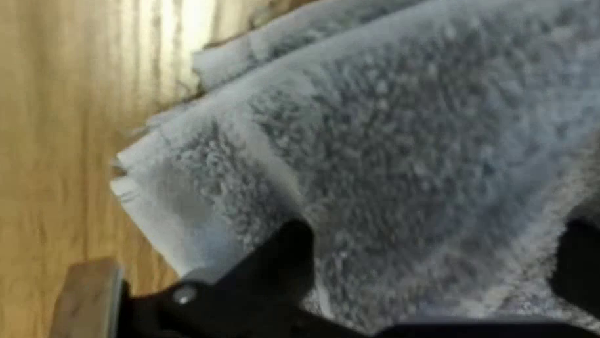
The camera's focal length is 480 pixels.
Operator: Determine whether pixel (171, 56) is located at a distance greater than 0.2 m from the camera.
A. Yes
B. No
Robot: B.
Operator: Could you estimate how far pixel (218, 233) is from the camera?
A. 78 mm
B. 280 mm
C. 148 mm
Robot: C.
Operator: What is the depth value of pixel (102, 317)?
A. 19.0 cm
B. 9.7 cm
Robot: B.
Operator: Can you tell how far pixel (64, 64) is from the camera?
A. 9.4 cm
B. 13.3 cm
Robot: B.
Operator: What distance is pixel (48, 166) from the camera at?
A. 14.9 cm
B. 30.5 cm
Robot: A.
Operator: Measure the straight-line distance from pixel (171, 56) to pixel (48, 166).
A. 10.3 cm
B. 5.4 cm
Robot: B.
